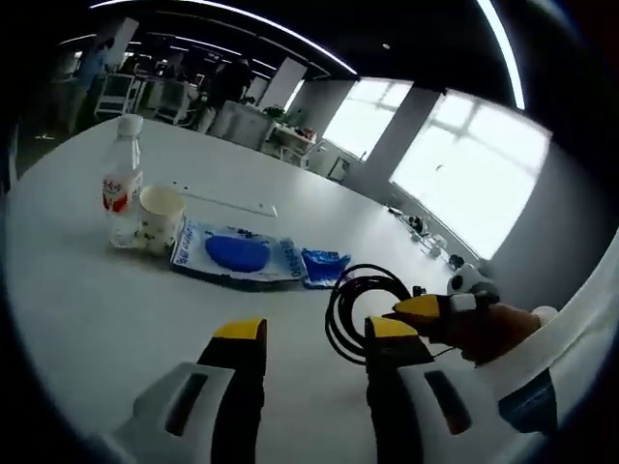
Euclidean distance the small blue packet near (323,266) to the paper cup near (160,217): 0.298m
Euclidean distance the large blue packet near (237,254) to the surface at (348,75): 5.365m
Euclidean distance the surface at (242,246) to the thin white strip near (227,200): 0.177m
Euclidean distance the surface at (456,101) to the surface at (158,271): 3.333m
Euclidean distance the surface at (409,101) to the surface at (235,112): 2.677m
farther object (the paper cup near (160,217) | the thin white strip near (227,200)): the thin white strip
